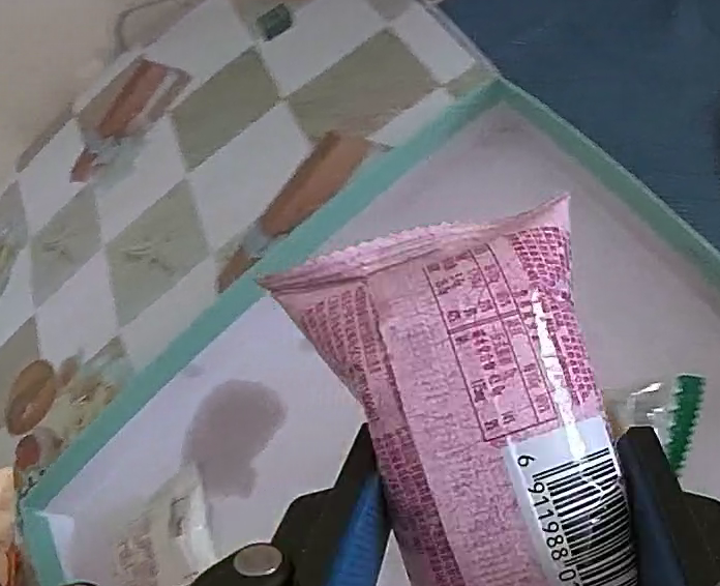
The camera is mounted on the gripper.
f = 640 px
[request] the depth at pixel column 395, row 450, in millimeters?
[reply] 103 mm
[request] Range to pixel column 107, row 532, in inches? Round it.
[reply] 11 in
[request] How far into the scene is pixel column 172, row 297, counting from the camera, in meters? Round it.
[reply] 0.31 m
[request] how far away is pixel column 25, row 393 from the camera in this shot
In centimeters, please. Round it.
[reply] 34 cm
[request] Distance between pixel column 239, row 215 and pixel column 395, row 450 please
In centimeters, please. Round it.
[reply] 22 cm
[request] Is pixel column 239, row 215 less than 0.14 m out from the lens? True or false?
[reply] false
